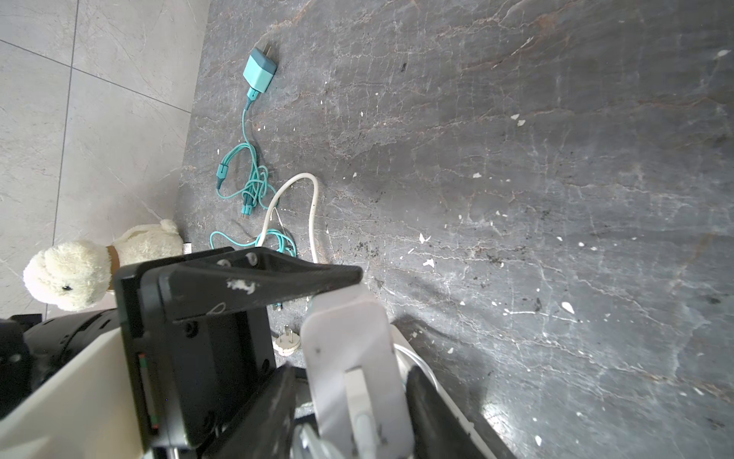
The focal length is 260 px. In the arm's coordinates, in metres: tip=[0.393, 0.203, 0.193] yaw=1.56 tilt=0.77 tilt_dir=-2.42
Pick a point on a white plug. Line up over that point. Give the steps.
White plug: at (349, 349)
Going straight down, the gripper lands at: (458, 301)
Gap right in the image ≈ 0.007 m, ignoring height (the point only appears left of the landing spot because of the viewpoint)
Gap up in the image ≈ 0.015 m, ignoring height (the point only appears below the landing spot because of the viewpoint)
Image right, in the arm's axes = (cos(yaw), sin(yaw)) = (cos(1.56), sin(1.56)) = (0.011, 1.000)
Image up, in the arm's axes = (-sin(yaw), cos(yaw)) = (-1.000, 0.011)
Move = gap right × image right + gap up × image up = 0.007 × (0.011, 1.000) + 0.015 × (-1.000, 0.011) = (-0.015, 0.007) m
New position = tip + move = (0.393, 0.203) + (-0.015, 0.007) = (0.378, 0.210) m
Length of the move = √((-0.015)² + 0.007²) = 0.017 m
Already lined up (within 0.02 m)? 0.017 < 0.02, so yes
